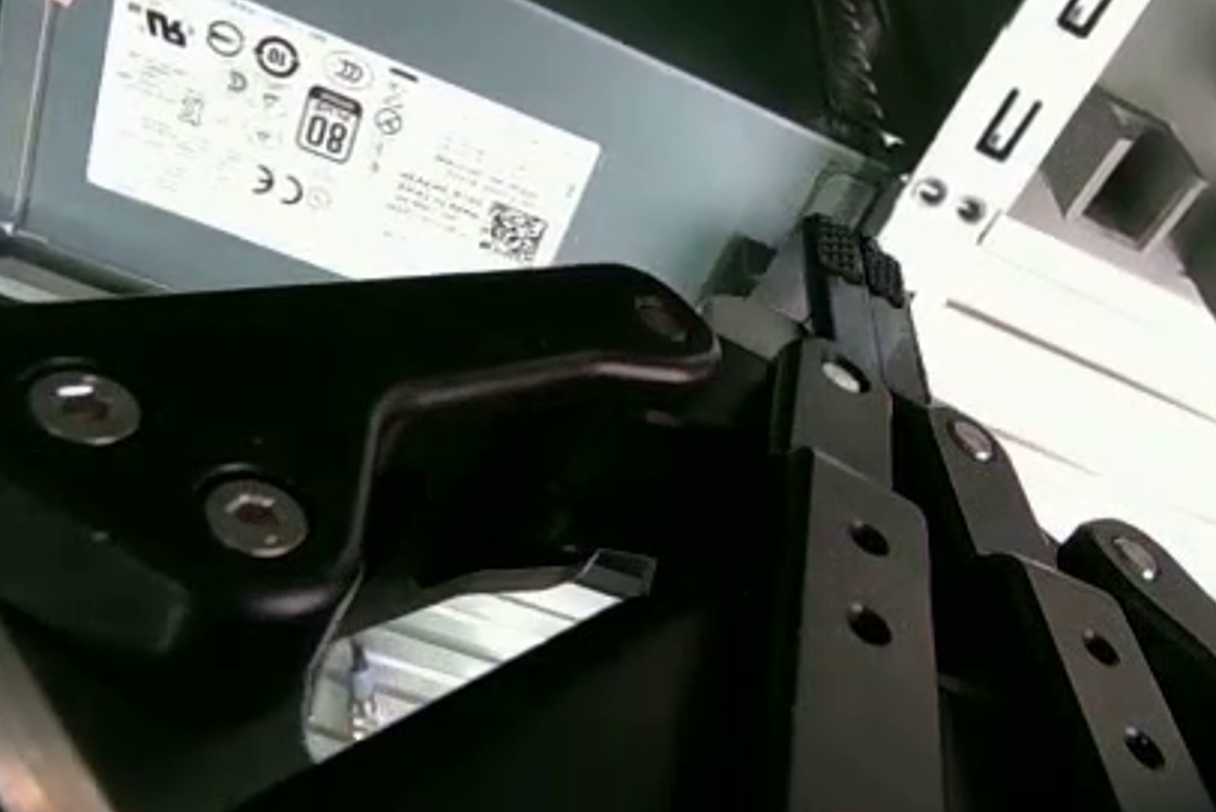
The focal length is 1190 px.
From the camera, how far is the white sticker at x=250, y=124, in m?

approx. 0.195 m

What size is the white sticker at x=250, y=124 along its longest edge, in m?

approx. 0.078 m

